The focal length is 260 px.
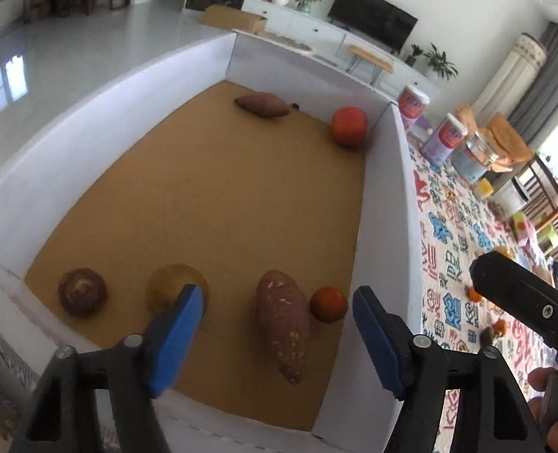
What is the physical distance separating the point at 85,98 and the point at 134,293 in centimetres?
17.5

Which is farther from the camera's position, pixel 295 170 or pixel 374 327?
pixel 295 170

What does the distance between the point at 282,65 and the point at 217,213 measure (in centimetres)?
28.1

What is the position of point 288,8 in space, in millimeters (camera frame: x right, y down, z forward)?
(110, -2295, 1999)

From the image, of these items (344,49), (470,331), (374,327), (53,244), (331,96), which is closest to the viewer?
(374,327)

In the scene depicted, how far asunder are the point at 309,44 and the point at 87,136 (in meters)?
2.81

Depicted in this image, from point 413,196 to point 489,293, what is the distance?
0.12 m

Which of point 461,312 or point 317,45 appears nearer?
point 461,312

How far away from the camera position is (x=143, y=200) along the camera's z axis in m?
0.23

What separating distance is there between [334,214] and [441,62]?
2.89m

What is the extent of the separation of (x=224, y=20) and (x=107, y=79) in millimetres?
1507

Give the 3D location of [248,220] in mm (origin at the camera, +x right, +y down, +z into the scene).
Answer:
(-31, -6, 259)

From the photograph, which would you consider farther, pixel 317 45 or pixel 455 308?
pixel 317 45

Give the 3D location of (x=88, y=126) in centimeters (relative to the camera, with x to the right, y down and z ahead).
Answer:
(-17.3, -9.0, 17.4)

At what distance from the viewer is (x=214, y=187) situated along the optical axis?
0.27 metres

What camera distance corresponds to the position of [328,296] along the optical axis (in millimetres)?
203

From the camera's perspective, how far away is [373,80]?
2.27 metres

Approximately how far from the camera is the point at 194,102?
0.34 meters

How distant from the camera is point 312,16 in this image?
2004 millimetres

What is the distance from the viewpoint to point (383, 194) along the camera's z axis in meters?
0.27

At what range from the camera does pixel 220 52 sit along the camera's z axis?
33.3cm

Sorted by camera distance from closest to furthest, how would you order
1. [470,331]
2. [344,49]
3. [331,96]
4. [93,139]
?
1. [93,139]
2. [470,331]
3. [331,96]
4. [344,49]

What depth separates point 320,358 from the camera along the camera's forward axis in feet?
0.67
